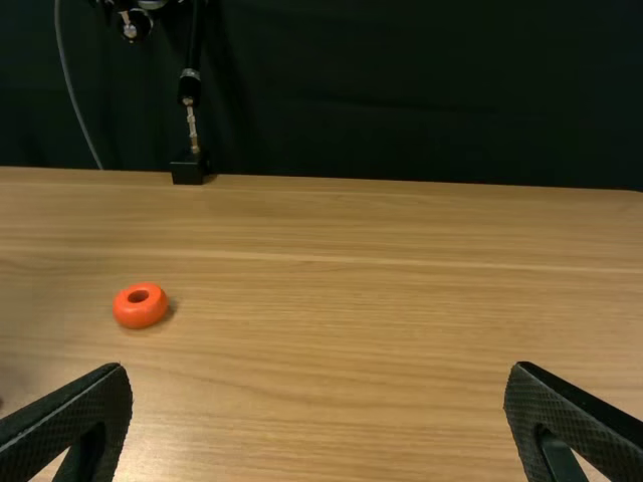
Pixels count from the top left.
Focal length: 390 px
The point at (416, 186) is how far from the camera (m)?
0.590 m
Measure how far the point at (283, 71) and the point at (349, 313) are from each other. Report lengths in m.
0.463 m
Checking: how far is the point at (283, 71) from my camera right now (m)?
0.642 m
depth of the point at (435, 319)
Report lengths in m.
0.339 m
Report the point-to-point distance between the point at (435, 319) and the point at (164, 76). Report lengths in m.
0.586 m
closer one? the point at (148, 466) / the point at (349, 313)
The point at (148, 466)
